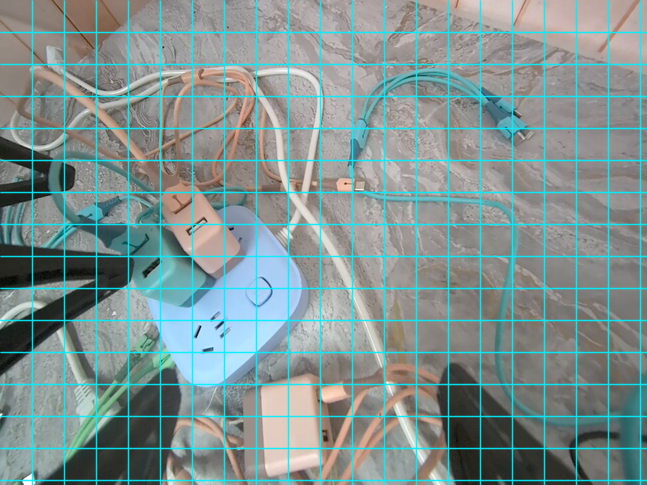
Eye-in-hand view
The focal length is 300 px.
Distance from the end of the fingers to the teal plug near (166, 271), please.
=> 10.4 cm
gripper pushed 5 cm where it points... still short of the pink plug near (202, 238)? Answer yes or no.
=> Yes
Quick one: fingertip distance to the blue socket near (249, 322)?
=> 10.2 cm
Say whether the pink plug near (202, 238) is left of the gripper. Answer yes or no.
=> Yes
